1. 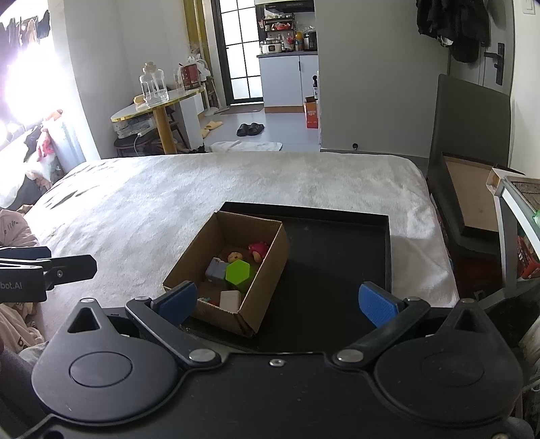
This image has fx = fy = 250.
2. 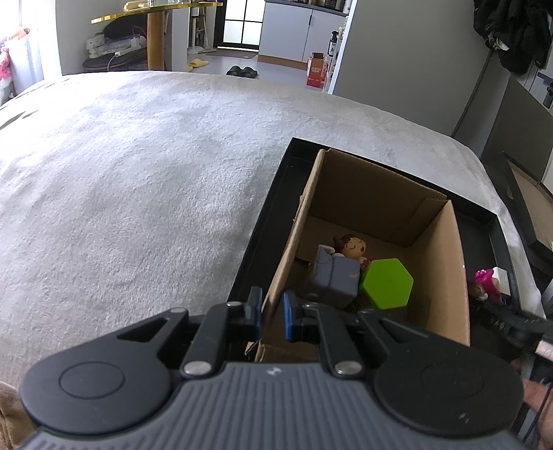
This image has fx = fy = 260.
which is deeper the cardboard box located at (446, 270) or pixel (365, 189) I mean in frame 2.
pixel (365, 189)
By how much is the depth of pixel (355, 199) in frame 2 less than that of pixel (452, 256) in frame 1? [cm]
26.1cm
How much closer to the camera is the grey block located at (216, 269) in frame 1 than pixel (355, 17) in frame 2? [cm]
55.9cm
